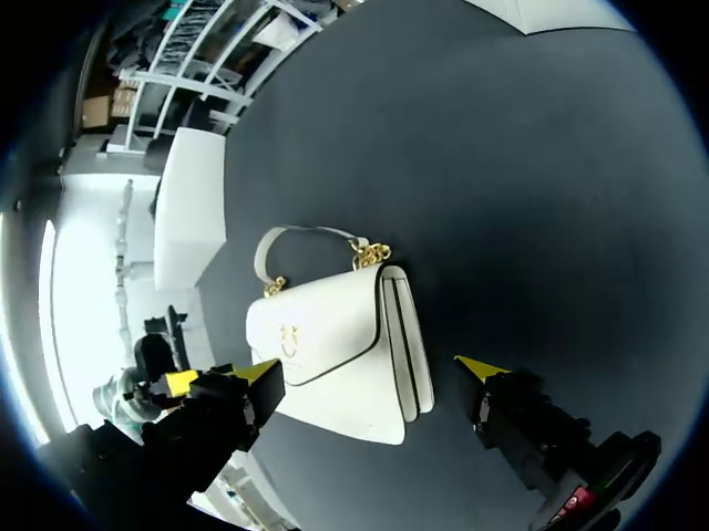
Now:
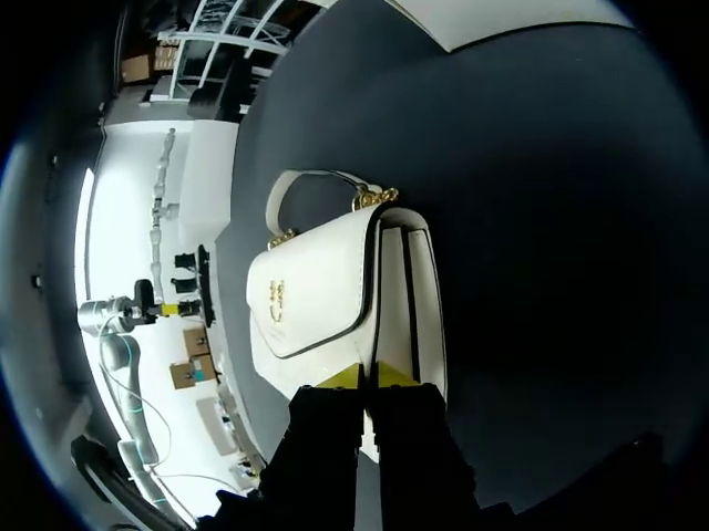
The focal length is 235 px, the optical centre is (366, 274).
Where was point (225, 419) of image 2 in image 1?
[231, 493]
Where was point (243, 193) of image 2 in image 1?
[250, 193]
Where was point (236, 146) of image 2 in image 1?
[225, 159]
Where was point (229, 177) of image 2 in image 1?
[221, 191]
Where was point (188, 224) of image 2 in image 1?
[174, 243]
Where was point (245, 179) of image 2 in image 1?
[253, 177]
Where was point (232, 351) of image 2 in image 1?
hidden
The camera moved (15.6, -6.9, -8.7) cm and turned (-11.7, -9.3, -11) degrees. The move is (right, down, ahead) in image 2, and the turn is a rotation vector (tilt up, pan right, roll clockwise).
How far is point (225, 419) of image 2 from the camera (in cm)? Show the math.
In image 1: (231, 493)
Lens distortion: too large to triangulate
Estimated depth ≈ 214.0 cm
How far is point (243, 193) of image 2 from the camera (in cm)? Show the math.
In image 1: (250, 193)
Lens distortion: too large to triangulate
Estimated depth ≈ 42.8 cm
